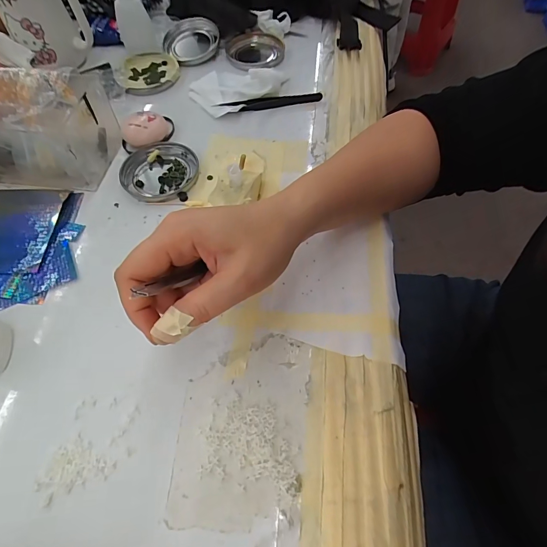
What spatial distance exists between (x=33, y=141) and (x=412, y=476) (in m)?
0.404

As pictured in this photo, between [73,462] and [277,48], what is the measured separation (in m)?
0.519

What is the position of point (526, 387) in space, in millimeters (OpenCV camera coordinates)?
(166, 74, 228)

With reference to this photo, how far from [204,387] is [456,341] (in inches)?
12.66

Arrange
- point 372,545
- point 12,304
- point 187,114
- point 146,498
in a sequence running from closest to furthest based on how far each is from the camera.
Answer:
point 372,545 < point 146,498 < point 12,304 < point 187,114

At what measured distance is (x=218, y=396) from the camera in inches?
10.06

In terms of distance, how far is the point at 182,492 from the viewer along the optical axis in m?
0.227

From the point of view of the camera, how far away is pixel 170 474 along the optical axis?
0.232 metres

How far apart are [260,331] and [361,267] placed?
10.5cm

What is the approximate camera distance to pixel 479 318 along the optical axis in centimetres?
42.6

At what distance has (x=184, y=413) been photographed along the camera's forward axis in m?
0.251

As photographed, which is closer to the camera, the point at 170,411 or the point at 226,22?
the point at 170,411

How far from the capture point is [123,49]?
49.8 centimetres

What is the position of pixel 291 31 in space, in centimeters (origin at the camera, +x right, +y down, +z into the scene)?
(2.6, -34.7, 50.0)

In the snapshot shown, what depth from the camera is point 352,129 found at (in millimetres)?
394

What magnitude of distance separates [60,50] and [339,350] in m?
0.502

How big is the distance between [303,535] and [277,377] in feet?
0.314

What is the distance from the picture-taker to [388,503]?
0.700 ft

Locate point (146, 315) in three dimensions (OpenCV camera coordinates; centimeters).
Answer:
(-7.1, 2.4, 19.9)

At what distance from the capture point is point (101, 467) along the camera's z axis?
23.5 cm

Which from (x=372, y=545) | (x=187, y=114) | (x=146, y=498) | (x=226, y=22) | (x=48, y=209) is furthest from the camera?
(x=226, y=22)

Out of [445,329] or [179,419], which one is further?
[445,329]

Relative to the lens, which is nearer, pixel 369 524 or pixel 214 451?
pixel 369 524
